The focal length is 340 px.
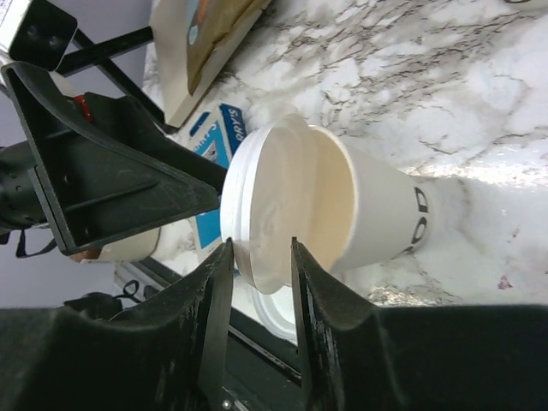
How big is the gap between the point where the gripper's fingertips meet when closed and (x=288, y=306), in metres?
0.19

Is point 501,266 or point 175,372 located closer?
point 175,372

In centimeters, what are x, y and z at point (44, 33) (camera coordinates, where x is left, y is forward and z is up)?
(14.7, 21.1, 11.0)

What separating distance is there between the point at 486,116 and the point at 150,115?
18.89 inches

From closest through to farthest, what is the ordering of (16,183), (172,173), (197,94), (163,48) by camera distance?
(172,173), (16,183), (197,94), (163,48)

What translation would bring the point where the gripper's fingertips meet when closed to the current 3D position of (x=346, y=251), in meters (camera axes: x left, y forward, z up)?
(-0.039, 0.009, -0.001)

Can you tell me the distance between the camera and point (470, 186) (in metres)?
0.22

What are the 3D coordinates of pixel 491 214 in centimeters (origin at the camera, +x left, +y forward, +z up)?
(-13.6, 21.0, -0.5)

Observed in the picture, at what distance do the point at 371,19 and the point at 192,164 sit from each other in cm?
19.9

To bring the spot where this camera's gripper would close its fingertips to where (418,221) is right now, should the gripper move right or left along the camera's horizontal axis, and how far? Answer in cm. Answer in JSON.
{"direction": "right", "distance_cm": 9.5}

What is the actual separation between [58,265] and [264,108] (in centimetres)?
56.6

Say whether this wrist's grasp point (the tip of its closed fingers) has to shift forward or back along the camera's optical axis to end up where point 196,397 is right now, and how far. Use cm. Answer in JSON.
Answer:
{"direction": "back", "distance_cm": 6.5}

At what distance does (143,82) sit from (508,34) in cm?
67.8

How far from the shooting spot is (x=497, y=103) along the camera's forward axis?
0.696 feet

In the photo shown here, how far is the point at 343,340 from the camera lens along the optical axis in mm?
47

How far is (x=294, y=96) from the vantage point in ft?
1.16

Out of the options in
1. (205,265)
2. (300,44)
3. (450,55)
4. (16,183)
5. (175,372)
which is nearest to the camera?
(175,372)

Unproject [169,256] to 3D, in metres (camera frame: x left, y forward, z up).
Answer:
(0.177, 0.555, -0.081)

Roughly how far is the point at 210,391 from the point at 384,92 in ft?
0.83

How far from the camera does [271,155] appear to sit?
159 mm

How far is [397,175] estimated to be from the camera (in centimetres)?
20.1

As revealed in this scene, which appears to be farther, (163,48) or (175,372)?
(163,48)

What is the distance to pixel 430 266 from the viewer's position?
0.24 meters

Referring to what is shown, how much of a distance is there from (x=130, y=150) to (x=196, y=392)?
138mm

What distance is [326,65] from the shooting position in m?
0.32

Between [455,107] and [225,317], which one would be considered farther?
[455,107]

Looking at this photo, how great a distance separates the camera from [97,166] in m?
0.18
